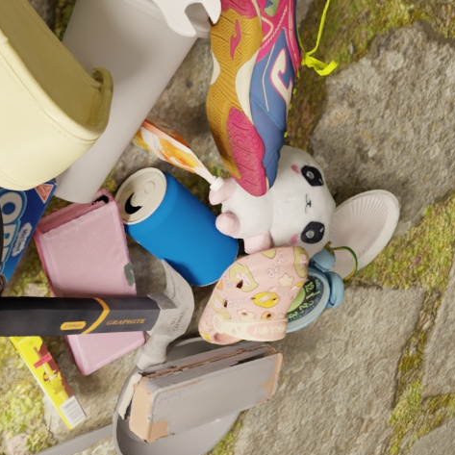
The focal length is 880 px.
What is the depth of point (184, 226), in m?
0.94
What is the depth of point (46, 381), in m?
0.96
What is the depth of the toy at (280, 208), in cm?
101.2
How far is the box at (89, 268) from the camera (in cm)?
95.4
